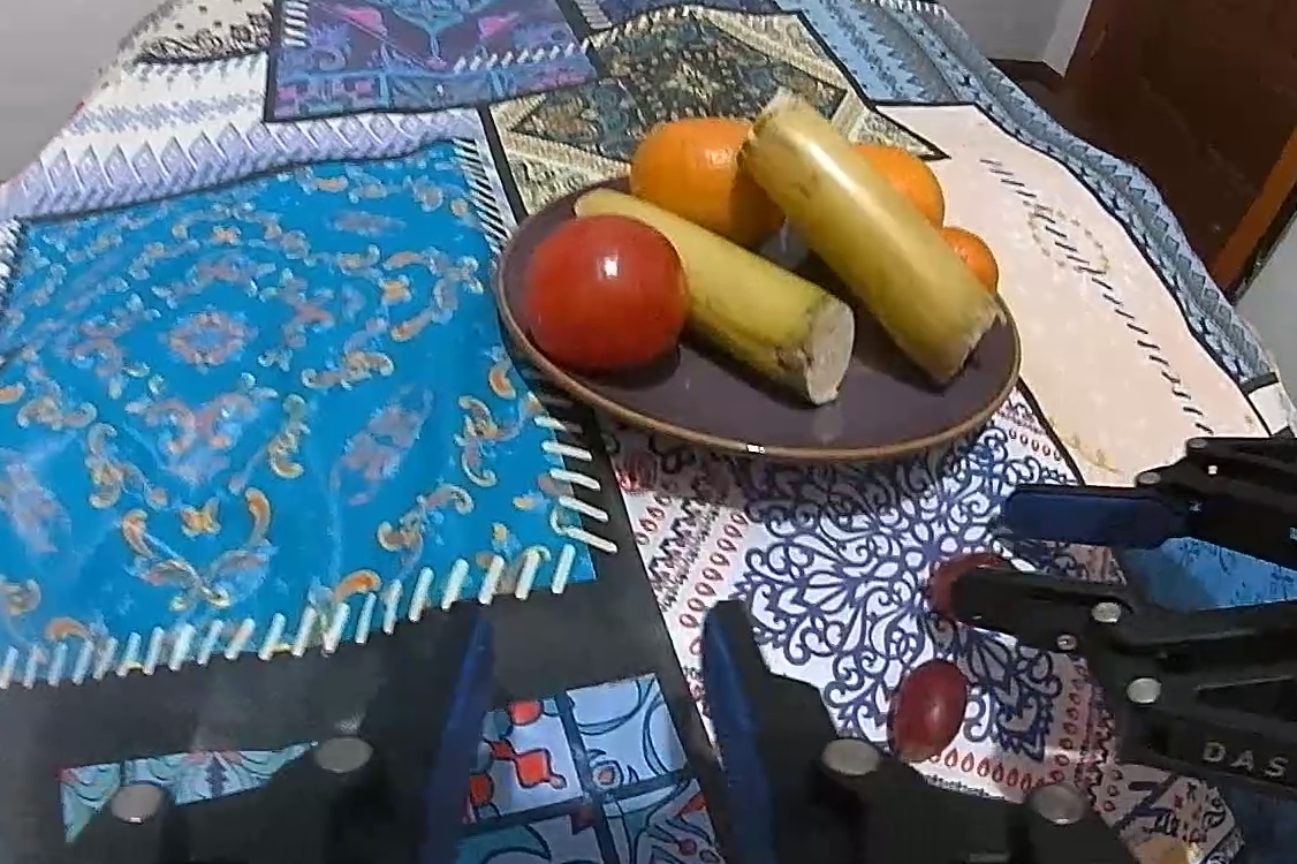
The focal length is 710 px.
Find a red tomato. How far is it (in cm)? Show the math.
Location: (601, 289)
Opposite edges: (522, 293), (687, 293)
Span in pixels = 687 - 522 = 165 px
Physical span ~ 4.9 cm
Depth = focal length * physical span / span in pixels = 710 * 4.9 / 165 = 21.1 cm
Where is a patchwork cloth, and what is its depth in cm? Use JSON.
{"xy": [198, 399], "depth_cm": 21.7}
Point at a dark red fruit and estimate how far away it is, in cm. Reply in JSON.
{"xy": [928, 705], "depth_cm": 16.3}
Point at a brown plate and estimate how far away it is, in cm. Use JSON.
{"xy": [698, 399], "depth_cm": 22.2}
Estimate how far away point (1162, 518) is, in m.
0.15
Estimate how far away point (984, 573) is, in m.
0.17
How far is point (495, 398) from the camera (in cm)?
22.6
